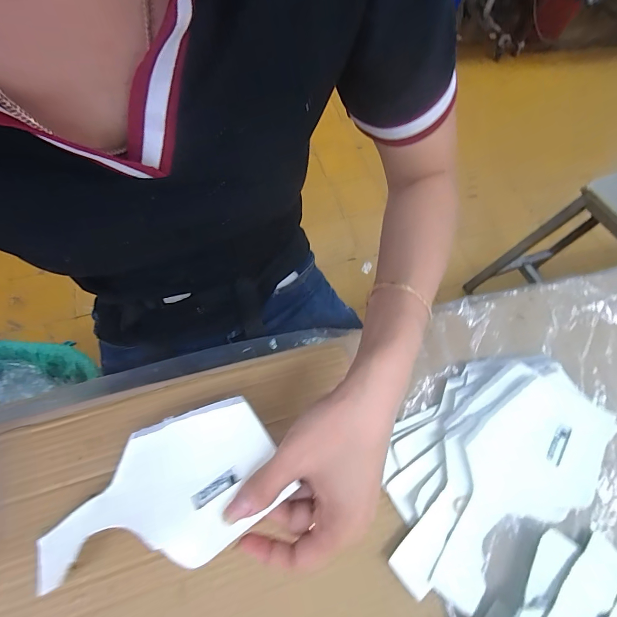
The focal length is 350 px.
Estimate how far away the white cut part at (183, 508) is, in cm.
24.0
